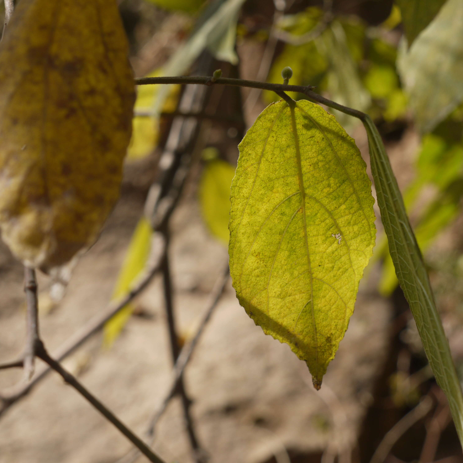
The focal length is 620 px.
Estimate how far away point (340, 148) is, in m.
0.178
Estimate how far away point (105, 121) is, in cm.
15.4
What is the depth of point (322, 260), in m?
0.179
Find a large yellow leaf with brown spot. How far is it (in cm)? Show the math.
Pixel: (301, 228)
Edge pixels: (296, 102), (315, 386)
Apparent size = √((315 - 296)² + (386 - 102)²) = 285 px
Physical size ≈ 8.2 cm
Depth = focal length × physical size / apparent size = 620 × 8.2 / 285 = 17.8 cm
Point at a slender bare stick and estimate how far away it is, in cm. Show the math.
Pixel: (253, 85)
Edge pixels: (134, 80), (366, 115)
Apparent size = √((366 - 134)² + (115 - 80)²) = 235 px
Physical size ≈ 6.3 cm
Depth = focal length × physical size / apparent size = 620 × 6.3 / 235 = 16.6 cm
